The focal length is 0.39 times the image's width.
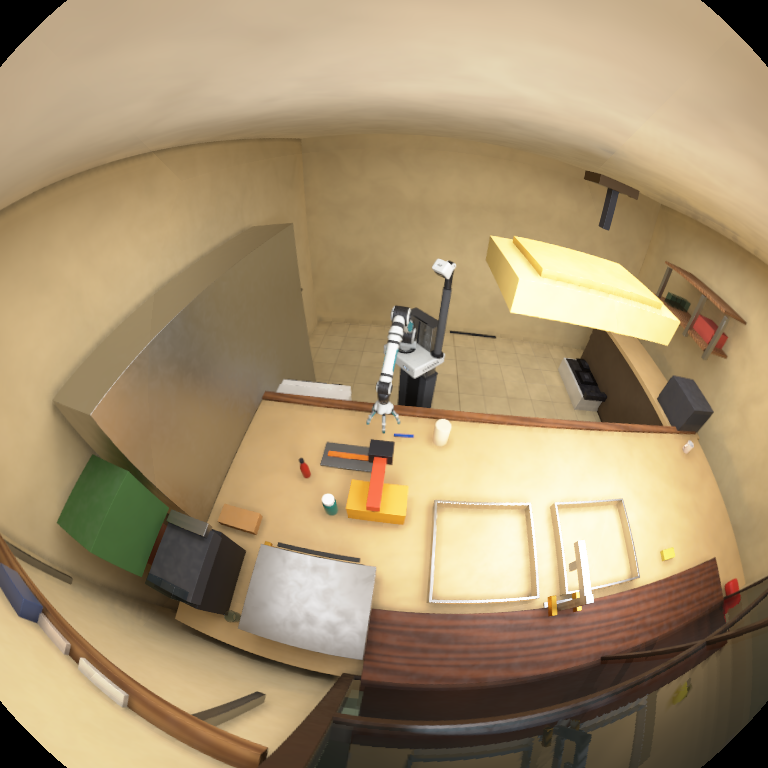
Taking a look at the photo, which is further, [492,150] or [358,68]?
[492,150]

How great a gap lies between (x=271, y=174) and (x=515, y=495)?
3202mm

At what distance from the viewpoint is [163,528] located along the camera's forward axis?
107.5 centimetres

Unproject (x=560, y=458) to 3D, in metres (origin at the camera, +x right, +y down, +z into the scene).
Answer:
(1.117, 0.471, 1.634)

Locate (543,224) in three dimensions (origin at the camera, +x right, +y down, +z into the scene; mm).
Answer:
(1943, -1943, 2942)

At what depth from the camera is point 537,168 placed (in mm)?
2483

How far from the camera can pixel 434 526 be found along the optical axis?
4.295ft

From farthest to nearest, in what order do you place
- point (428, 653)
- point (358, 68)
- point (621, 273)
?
point (621, 273), point (428, 653), point (358, 68)

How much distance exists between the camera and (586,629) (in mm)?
850

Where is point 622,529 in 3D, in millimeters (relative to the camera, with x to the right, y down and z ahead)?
(1416, 864, 1236)

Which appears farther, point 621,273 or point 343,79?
point 621,273

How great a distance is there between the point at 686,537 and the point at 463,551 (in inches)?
66.00

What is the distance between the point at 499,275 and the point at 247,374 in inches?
61.40

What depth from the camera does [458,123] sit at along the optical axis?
126.4cm

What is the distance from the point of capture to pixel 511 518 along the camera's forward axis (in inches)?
54.19

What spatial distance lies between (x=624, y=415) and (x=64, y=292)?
14.502 feet

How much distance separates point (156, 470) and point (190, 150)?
1.804 meters

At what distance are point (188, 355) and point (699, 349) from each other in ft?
14.387

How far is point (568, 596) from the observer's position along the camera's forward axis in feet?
3.365

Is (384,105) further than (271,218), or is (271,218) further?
(271,218)

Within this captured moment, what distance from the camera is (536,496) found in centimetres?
145.9

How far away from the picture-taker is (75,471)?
0.786 meters

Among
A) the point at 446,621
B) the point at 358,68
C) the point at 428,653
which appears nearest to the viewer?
the point at 358,68
